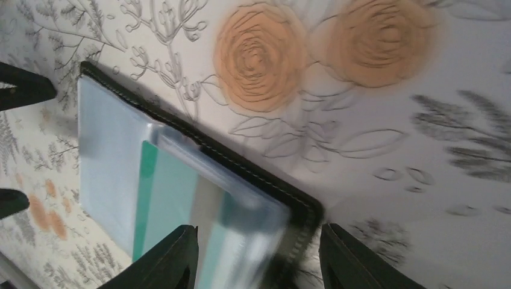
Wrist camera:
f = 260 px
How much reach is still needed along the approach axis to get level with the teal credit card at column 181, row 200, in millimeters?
Approximately 21 millimeters.
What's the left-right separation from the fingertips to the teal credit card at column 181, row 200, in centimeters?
About 3.6 centimeters left.
